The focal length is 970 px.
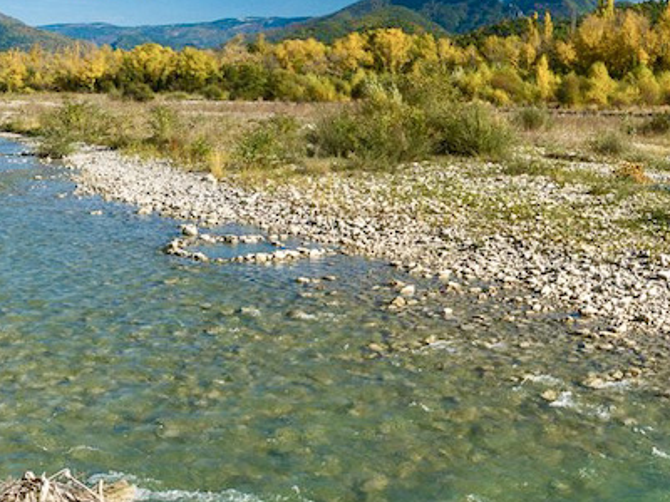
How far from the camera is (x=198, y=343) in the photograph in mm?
9728

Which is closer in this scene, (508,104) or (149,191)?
(149,191)

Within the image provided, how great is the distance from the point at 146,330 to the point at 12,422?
2.87m

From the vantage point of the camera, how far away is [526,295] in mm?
11317

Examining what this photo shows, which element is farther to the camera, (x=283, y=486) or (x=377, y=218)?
(x=377, y=218)

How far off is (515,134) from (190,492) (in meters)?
23.0

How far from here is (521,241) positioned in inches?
570

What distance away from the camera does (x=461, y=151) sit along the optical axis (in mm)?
26847

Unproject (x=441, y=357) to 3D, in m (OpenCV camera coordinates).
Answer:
(1.01, 0.99, 9.00)

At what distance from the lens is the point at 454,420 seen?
7.34 meters

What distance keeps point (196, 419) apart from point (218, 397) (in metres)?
0.54

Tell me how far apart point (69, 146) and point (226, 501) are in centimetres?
2756

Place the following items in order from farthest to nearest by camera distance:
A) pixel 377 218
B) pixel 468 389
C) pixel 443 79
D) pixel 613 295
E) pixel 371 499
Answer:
1. pixel 443 79
2. pixel 377 218
3. pixel 613 295
4. pixel 468 389
5. pixel 371 499

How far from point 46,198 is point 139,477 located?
16208mm

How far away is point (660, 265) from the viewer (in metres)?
12.5

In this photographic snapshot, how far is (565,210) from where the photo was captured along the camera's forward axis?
56.9ft

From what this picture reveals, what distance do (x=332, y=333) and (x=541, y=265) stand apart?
4.04 meters

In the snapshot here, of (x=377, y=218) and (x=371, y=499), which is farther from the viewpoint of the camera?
(x=377, y=218)

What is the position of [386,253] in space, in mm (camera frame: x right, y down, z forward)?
(780, 38, 14109)

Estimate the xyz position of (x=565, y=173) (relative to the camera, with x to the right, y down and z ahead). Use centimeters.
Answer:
(552, -185, 2275)

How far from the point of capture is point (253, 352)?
9.40 m

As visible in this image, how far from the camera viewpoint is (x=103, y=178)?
2475 cm

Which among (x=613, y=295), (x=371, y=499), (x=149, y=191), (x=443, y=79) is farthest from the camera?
(x=443, y=79)
